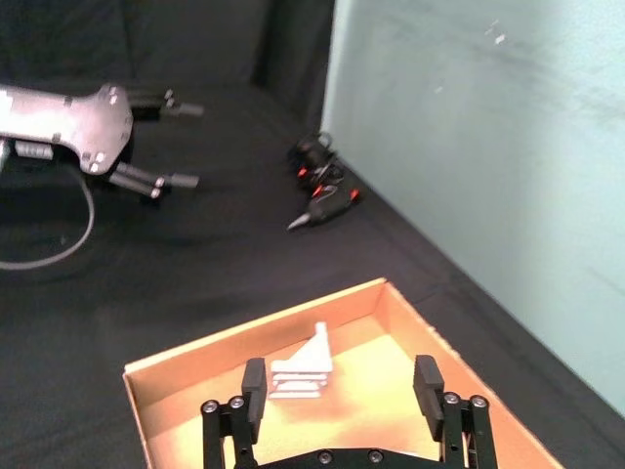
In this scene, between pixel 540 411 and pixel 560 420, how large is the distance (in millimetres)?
15

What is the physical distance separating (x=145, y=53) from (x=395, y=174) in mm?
577

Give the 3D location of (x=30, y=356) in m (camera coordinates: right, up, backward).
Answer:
(-0.188, -0.081, -0.255)

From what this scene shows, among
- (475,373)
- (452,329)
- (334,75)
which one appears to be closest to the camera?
(475,373)

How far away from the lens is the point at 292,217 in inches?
17.13

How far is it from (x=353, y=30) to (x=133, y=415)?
960mm

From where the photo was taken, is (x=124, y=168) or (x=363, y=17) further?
(x=363, y=17)

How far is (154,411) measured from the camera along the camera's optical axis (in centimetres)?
24.1

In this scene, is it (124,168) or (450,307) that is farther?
(450,307)

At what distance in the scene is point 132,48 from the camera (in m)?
0.711

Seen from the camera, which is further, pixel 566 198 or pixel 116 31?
pixel 116 31

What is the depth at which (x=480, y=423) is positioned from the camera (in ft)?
0.421

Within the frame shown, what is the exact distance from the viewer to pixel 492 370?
1.053 feet

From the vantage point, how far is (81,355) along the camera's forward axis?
263 millimetres

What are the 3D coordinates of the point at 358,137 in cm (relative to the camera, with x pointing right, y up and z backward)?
(12.2, 25.6, -100.1)

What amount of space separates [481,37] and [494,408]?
0.622m

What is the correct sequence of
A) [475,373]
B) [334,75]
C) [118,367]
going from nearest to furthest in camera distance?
[118,367] → [475,373] → [334,75]

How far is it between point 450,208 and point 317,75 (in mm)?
466

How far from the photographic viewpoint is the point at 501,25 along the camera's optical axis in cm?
61.4

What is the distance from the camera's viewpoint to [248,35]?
787 millimetres

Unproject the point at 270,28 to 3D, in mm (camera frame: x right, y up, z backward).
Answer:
(-86, 438, -810)

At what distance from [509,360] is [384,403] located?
13.2 cm

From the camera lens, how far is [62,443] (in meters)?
0.219
